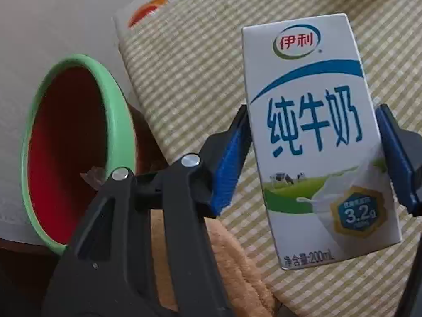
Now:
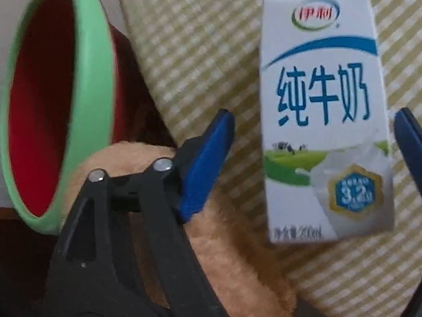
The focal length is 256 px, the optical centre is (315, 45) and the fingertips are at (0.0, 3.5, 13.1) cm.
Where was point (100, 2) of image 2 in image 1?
[118, 85]
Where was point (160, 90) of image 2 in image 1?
[172, 154]
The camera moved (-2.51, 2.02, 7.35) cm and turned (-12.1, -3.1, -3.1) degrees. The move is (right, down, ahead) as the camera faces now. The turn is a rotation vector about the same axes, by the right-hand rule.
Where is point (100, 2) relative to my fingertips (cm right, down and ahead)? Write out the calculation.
Same point in image 1: (118, 85)
Lens distortion: too large to triangulate
Depth ≈ 15.2 cm
Right of the camera ≈ -17.6 cm
Down from the camera ≈ -3.5 cm
Offset = (right, down, depth) − fingertips = (-17.6, -3.5, 15.2) − (0.0, 3.5, 13.1) = (-17.6, -7.0, 2.1) cm
Between the fingers? no
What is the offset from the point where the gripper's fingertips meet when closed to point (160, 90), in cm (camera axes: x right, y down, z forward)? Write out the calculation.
Same point in image 1: (172, 154)
Lens distortion: too large to triangulate
Depth ≈ 14.0 cm
Right of the camera ≈ -9.9 cm
Down from the camera ≈ 2.9 cm
Offset = (right, down, depth) − fingertips = (-9.9, 2.9, 14.0) − (0.0, 3.5, 13.1) = (-9.9, -0.6, 0.9) cm
Between the fingers? no
